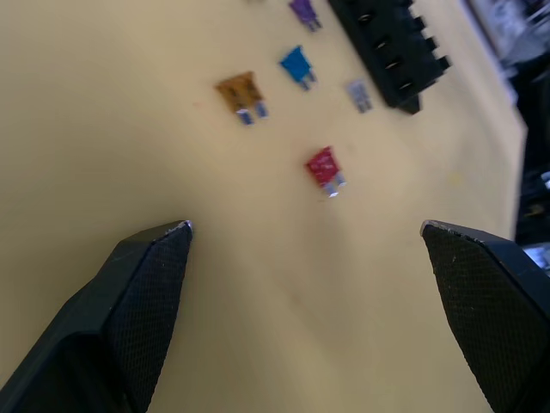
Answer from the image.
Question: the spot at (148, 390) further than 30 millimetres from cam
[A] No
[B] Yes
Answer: B

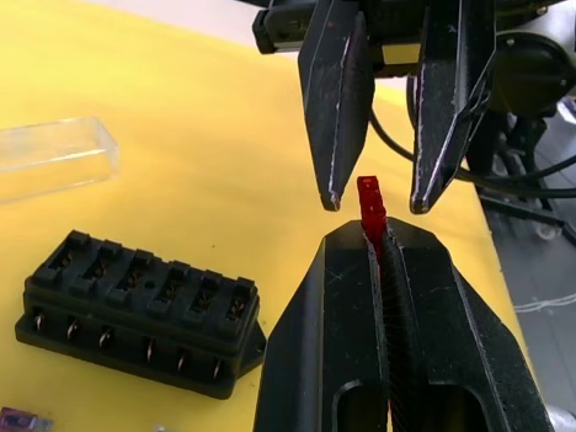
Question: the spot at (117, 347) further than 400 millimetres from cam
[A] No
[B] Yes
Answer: A

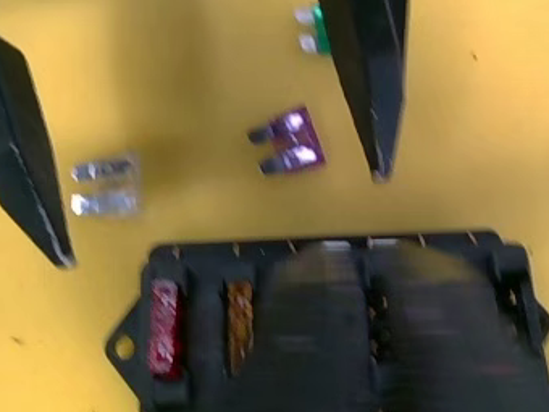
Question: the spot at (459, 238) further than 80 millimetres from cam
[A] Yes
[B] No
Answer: A

